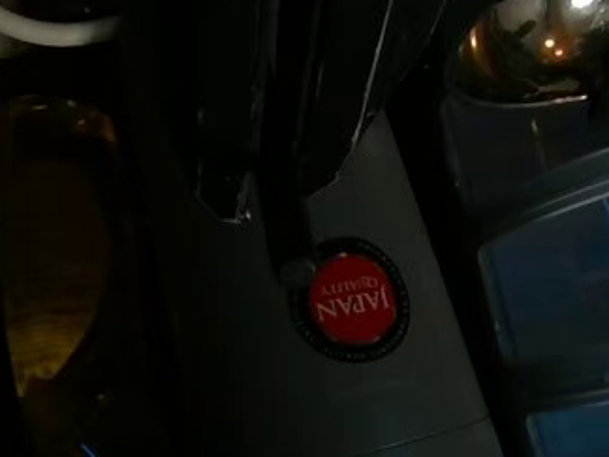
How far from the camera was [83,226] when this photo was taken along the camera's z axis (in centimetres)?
42.2

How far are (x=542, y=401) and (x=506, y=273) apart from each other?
78 millimetres

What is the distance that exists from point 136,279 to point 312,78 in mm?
367

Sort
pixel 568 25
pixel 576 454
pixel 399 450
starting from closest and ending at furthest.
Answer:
pixel 399 450 → pixel 568 25 → pixel 576 454

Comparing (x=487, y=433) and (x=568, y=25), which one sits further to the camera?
(x=568, y=25)

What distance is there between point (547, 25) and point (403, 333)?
169 mm

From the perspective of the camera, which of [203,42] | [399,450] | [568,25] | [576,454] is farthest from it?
[576,454]

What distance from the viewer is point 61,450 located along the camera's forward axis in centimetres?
37.1

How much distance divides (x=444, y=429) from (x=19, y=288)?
23.3cm

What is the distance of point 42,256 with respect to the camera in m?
0.40

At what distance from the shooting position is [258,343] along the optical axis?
289 mm

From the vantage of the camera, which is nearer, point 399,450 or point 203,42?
point 203,42

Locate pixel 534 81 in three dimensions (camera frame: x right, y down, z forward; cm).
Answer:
(10.8, -6.9, 38.7)

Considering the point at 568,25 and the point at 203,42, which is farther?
the point at 568,25

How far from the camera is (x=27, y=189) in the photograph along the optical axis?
40.4 cm

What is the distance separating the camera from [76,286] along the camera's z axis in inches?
16.17

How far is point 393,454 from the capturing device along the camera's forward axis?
281 millimetres

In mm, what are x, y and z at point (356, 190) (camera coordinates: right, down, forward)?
(19, -14, 313)

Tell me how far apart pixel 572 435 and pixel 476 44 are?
0.23 metres

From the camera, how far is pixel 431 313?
1.012ft

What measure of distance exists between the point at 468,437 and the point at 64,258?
237mm

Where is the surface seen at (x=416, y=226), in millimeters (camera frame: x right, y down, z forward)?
(46, 0, 332)

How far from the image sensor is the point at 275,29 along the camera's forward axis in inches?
2.90
